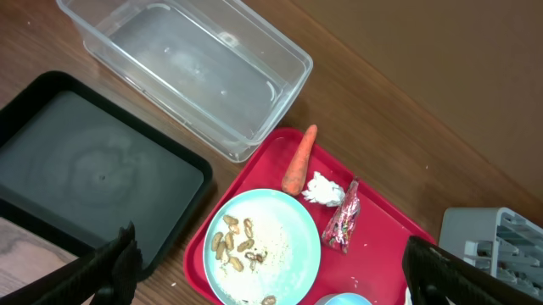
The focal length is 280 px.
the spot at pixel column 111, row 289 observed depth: 8.2 centimetres
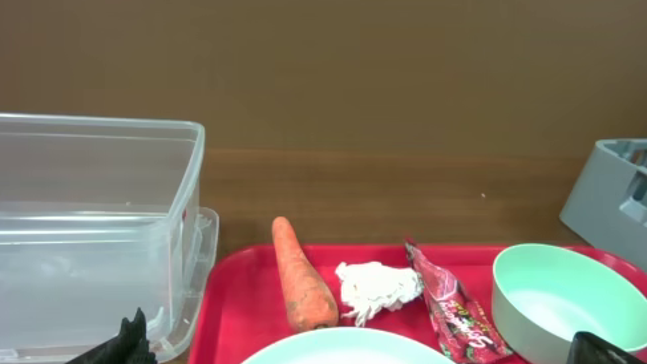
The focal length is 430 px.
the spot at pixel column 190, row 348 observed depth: 28.8 centimetres
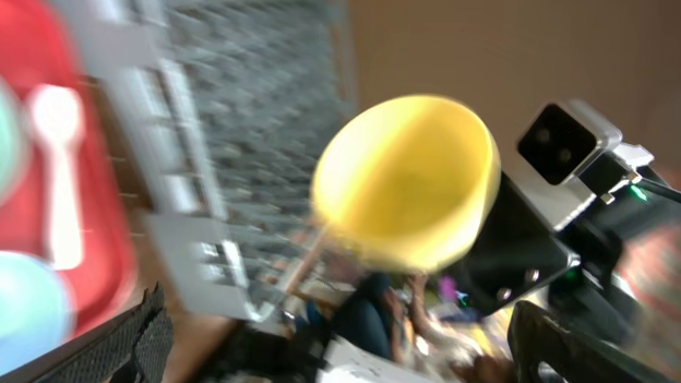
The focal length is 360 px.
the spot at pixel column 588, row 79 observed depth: 69.4 centimetres
